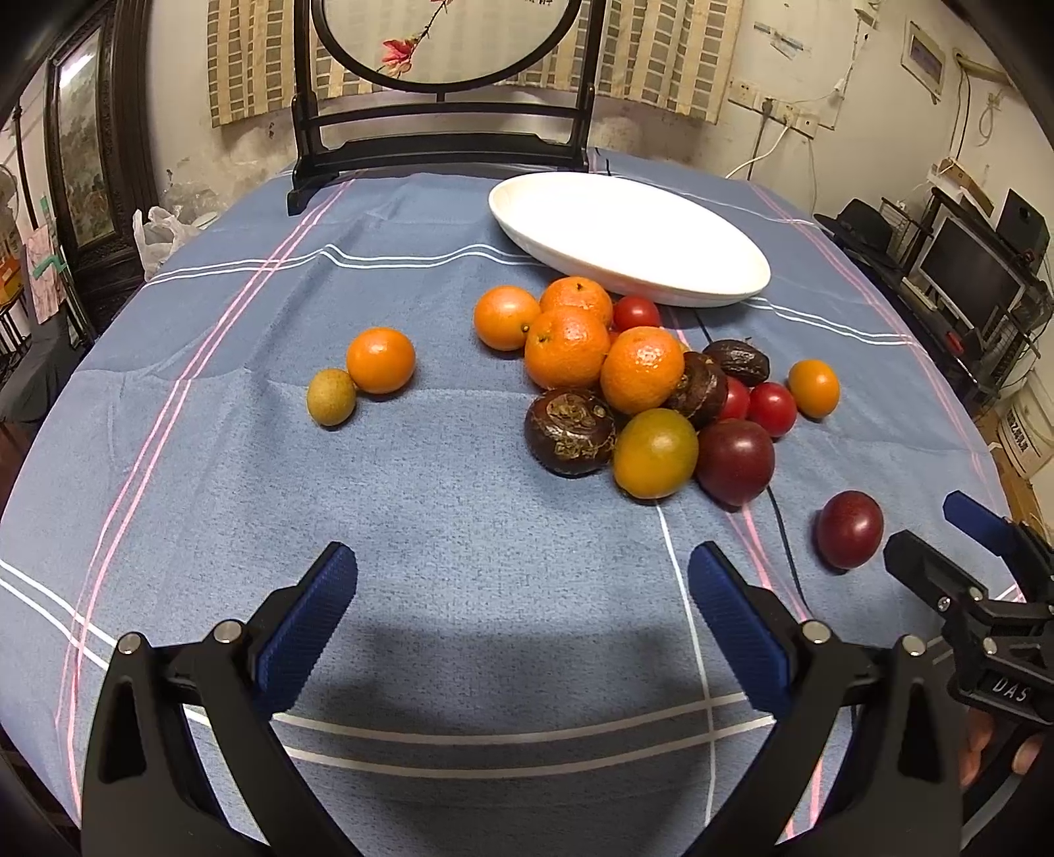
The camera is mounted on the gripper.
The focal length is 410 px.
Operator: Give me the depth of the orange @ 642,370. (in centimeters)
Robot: 16.6 centimeters
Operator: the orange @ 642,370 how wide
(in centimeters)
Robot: 3.3 centimeters
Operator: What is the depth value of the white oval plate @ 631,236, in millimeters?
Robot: 344 millimeters
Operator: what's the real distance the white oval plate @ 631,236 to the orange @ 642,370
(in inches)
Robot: 9.7 inches
